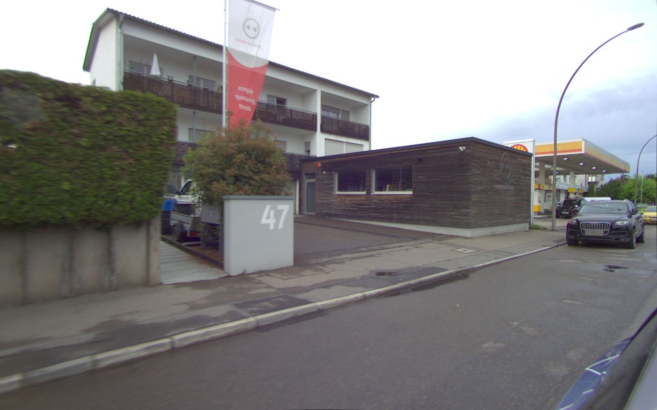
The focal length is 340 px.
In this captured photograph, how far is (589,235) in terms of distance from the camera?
12.1 metres

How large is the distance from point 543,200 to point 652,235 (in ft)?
48.0

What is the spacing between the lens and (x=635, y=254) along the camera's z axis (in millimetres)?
10021

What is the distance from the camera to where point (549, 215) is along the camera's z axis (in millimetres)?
29757

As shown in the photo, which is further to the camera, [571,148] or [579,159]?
[579,159]

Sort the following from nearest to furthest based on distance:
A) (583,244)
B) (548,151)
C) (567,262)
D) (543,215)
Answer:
(567,262)
(583,244)
(548,151)
(543,215)

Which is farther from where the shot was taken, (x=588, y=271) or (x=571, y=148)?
(x=571, y=148)

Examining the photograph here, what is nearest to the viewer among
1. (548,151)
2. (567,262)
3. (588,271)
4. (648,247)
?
(588,271)

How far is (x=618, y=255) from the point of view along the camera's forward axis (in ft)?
32.8

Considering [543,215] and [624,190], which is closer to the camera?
[543,215]

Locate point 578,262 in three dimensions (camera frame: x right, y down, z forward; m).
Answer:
(6.32, 1.48, 8.46)

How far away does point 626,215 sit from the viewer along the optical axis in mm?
11720

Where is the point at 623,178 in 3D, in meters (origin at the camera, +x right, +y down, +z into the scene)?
(63.92, -4.73, 72.39)

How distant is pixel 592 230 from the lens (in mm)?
12241

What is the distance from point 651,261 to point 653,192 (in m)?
73.5

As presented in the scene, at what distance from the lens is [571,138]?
80.8 feet

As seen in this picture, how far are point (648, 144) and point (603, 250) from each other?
4109 cm

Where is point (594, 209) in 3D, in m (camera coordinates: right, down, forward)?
(11.82, 0.37, 14.87)

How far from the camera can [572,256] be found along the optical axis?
941 cm

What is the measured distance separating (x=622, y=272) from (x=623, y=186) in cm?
8551

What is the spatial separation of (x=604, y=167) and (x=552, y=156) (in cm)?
1542

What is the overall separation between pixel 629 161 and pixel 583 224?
114ft

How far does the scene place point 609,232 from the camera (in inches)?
469
